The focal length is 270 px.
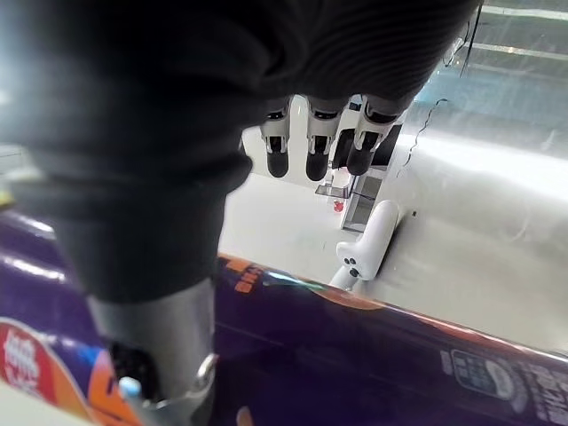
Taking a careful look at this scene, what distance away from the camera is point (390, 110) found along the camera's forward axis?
118mm

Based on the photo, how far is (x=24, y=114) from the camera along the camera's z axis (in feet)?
0.14

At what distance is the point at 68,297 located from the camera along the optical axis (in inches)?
3.42

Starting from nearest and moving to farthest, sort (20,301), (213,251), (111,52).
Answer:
(111,52) < (213,251) < (20,301)

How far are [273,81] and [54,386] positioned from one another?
0.12 metres

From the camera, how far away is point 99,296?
0.186 feet

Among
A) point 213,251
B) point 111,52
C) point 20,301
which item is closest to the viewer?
point 111,52

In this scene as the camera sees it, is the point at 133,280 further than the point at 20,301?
No

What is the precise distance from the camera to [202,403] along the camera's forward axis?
7.3cm

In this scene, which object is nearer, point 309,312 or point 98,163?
point 98,163

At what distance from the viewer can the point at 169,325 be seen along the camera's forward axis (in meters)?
0.06

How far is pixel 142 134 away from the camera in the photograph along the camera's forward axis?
4.3 cm

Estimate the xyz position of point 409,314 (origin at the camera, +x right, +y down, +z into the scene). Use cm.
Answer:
(5.0, 3.4, 10.1)

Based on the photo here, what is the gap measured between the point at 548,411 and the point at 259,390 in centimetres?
9.1

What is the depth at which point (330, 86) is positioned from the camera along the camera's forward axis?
0.08 metres

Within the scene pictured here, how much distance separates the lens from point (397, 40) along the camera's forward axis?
64 millimetres

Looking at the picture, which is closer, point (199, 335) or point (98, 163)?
point (98, 163)

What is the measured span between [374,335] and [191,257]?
0.223 ft

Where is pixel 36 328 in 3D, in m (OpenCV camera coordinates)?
(-0.078, 0.034, 0.087)

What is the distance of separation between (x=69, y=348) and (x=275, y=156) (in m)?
0.15

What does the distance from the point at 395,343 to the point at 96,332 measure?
9.7 centimetres

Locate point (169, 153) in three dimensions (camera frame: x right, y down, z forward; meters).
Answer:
(-0.019, -0.012, 0.046)

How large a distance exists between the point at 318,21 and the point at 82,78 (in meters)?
0.05
